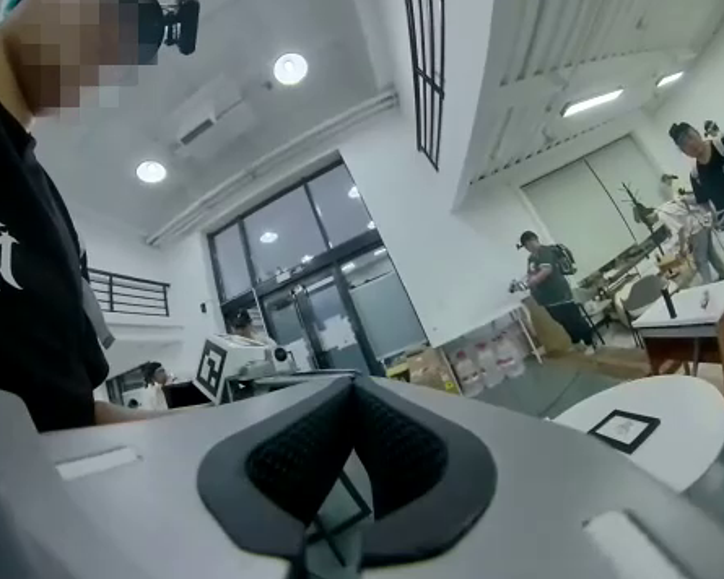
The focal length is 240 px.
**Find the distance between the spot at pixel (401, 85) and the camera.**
320.2 cm or so.

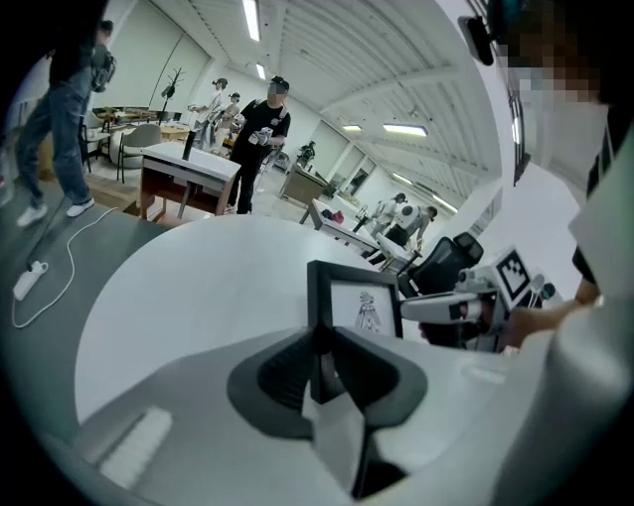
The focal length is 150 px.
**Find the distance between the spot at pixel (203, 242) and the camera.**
16.3 cm or so.

